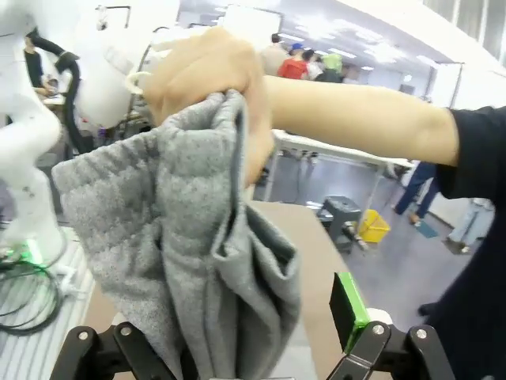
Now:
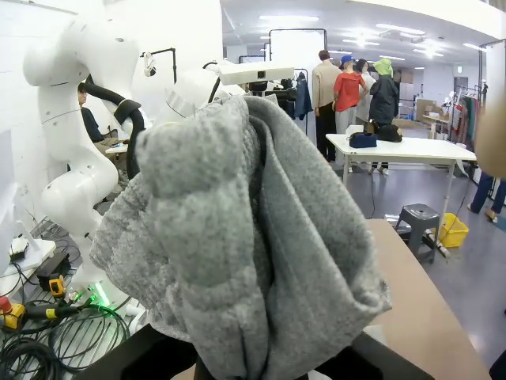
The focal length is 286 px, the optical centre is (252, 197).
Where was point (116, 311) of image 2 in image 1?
[48, 269]
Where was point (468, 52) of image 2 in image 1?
[420, 65]
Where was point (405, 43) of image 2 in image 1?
[359, 42]
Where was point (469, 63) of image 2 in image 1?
[418, 75]
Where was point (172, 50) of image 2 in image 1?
[128, 7]
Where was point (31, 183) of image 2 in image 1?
out of view
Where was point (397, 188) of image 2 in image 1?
[323, 178]
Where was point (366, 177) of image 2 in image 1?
[294, 163]
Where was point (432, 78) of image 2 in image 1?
[378, 81]
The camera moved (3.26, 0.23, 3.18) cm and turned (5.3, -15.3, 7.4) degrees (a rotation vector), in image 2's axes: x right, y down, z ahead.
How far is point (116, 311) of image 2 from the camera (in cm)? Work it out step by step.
Same point in image 1: (48, 269)
Lens distortion: too large to triangulate
Depth ≈ 67.7 cm
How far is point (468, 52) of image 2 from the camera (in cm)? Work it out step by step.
Same point in image 1: (420, 65)
Lens distortion: too large to triangulate
Depth ≈ 353.0 cm
